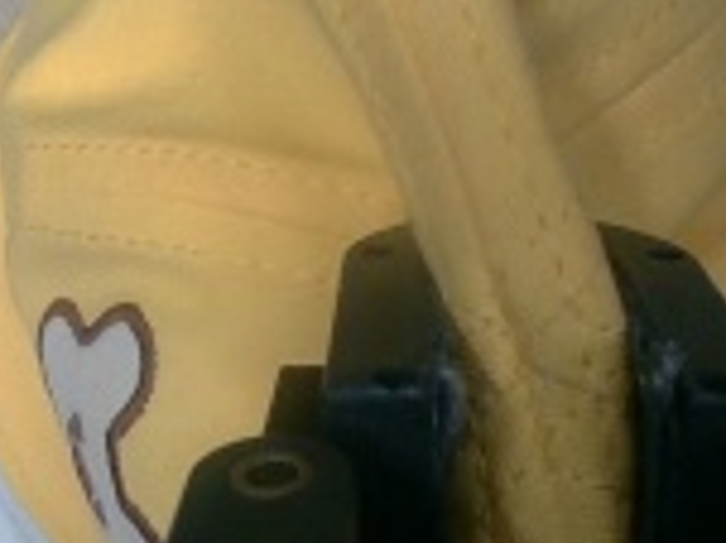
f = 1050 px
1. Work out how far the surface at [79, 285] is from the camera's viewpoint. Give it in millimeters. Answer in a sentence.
The distance from the camera to the surface at [79, 285] is 130 mm.
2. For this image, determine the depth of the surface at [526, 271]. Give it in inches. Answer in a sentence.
The surface at [526, 271] appears at a camera distance of 3.4 in.
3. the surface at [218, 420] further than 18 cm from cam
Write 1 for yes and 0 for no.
0
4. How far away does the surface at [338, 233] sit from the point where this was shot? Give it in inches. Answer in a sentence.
The camera sees the surface at [338, 233] at a depth of 4.6 in.
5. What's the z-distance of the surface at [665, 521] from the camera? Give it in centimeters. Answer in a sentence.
The range from the camera to the surface at [665, 521] is 7.9 cm.
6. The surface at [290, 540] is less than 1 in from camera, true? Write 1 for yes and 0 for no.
0
